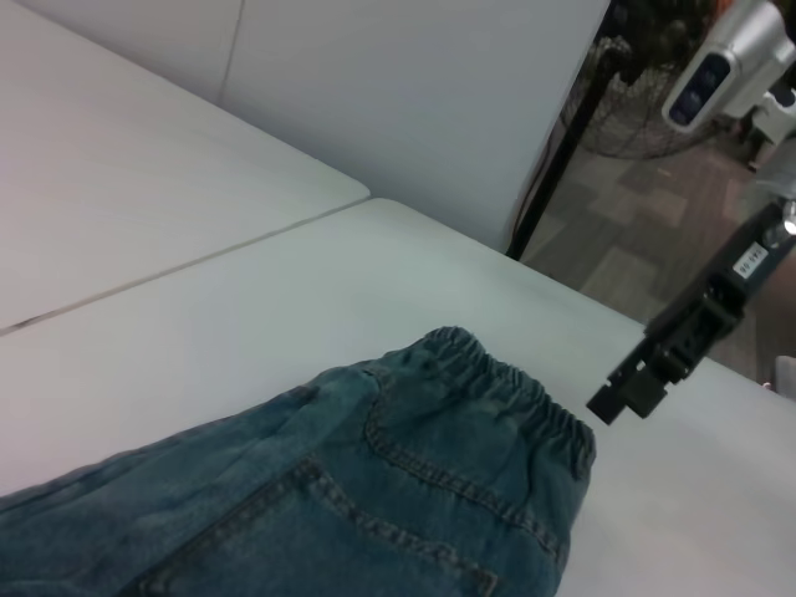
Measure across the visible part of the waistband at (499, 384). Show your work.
Real size ≈ 13.2 cm
Edges: (430, 333), (594, 456)
Size in the image = √((594 − 430)² + (456 − 333)²) = 205 px
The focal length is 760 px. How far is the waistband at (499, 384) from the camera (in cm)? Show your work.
Distance from the camera = focal length × real size / size in the image = 760 × 13.2 / 205 = 48.9 cm
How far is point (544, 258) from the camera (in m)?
2.759
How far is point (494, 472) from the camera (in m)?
0.431
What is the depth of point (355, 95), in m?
0.876
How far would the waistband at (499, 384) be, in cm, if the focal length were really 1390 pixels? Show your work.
Distance from the camera = focal length × real size / size in the image = 1390 × 13.2 / 205 = 89.5 cm
